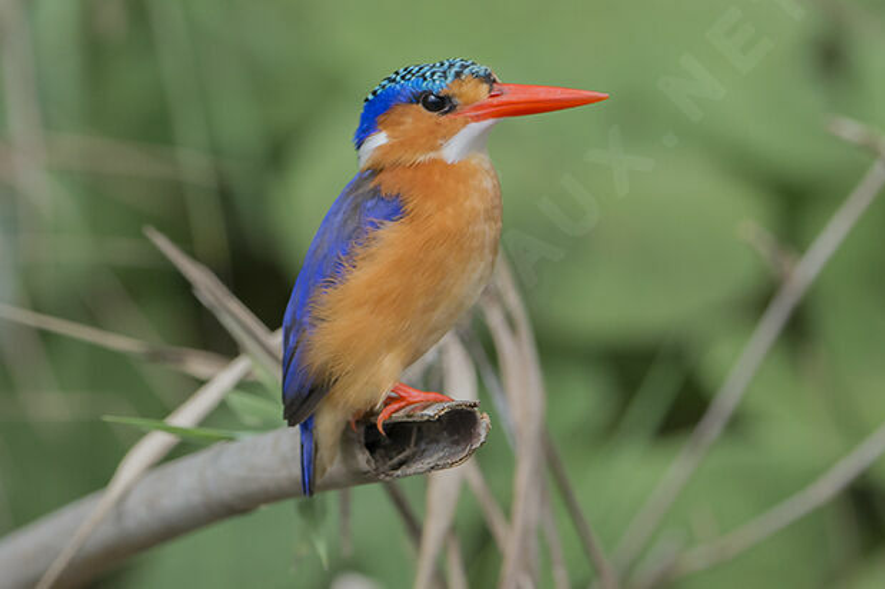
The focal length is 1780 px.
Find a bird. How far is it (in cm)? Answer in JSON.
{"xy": [398, 250], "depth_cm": 40.4}
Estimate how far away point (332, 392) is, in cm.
40.2
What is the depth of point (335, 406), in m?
0.404
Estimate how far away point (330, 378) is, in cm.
40.3
